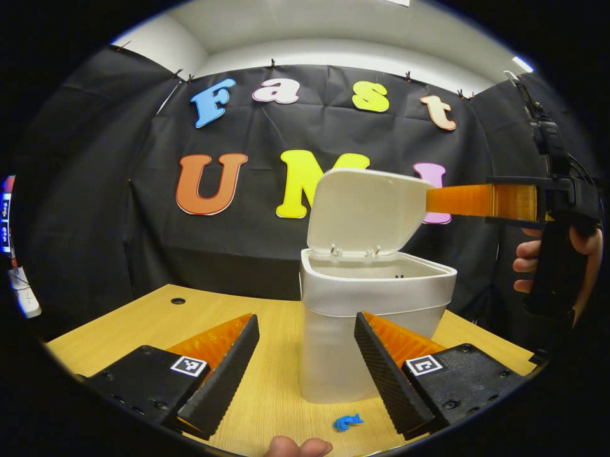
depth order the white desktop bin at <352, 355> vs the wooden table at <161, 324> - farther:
wooden table
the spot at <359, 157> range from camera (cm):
72.6
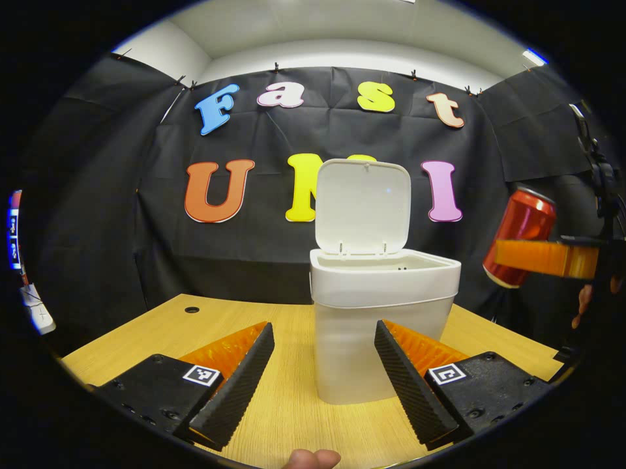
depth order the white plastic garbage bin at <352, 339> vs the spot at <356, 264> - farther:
spot at <356, 264>
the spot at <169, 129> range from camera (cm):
68.7
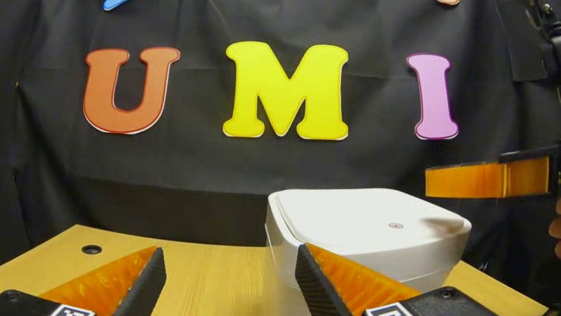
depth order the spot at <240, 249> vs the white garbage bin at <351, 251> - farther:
spot at <240, 249>
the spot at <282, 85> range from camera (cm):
70.6
